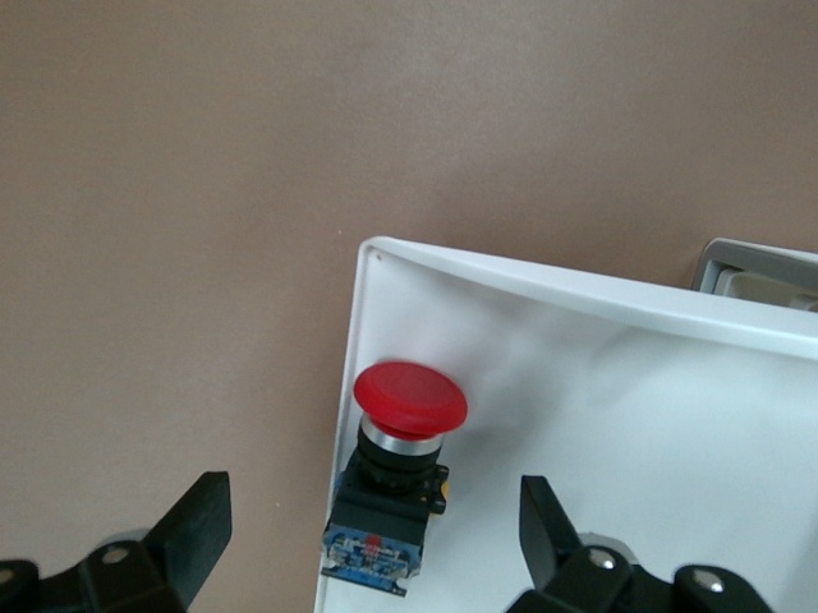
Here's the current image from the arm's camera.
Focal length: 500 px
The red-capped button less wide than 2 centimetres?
No
